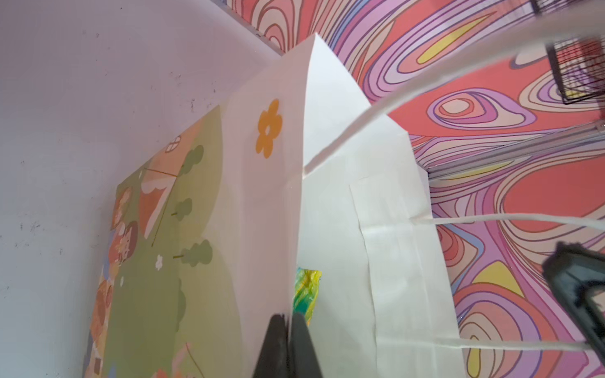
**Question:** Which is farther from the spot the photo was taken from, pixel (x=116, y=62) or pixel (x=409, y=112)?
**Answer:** pixel (x=409, y=112)

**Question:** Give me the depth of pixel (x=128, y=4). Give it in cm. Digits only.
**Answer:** 36.6

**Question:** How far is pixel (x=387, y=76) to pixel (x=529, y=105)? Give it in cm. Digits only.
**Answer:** 37.3

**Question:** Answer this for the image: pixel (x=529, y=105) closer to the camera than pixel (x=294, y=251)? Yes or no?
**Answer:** No.

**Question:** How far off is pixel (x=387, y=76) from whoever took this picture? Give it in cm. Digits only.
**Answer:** 66.9

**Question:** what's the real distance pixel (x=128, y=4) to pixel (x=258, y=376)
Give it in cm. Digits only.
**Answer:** 47.9

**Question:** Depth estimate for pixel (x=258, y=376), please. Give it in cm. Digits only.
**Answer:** 6.9

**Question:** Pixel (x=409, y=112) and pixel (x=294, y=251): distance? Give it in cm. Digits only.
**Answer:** 77.3

